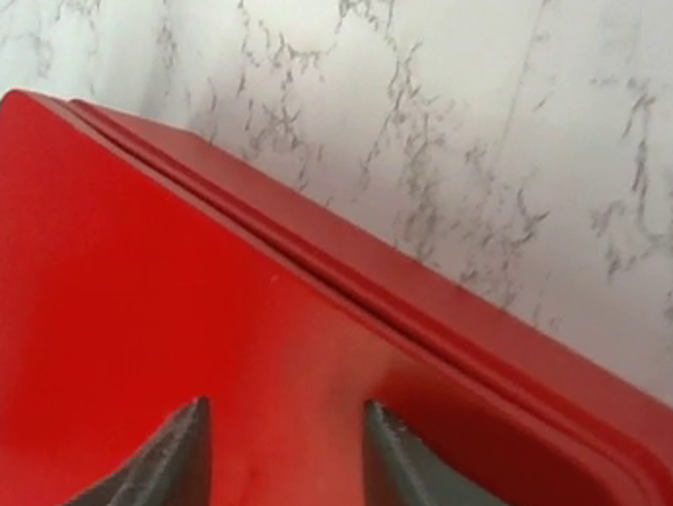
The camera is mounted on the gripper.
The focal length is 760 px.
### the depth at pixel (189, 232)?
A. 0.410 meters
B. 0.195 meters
B.

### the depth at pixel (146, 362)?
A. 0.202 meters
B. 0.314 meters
A.

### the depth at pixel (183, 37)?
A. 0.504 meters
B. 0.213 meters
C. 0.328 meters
C.

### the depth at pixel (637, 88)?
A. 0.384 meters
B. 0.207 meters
B.

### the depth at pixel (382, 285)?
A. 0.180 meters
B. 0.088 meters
A.

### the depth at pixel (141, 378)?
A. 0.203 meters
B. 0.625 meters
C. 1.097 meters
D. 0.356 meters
A.

